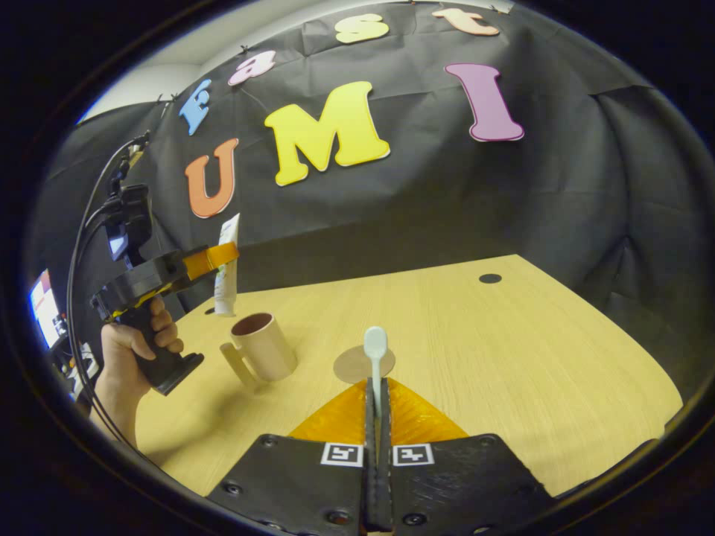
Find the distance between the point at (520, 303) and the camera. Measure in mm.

336 millimetres

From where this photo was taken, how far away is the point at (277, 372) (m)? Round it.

0.30 metres

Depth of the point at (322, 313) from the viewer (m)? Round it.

0.49 metres

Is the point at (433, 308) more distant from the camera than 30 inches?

no

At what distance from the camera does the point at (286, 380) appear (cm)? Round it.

30 centimetres

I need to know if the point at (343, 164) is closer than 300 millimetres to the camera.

no

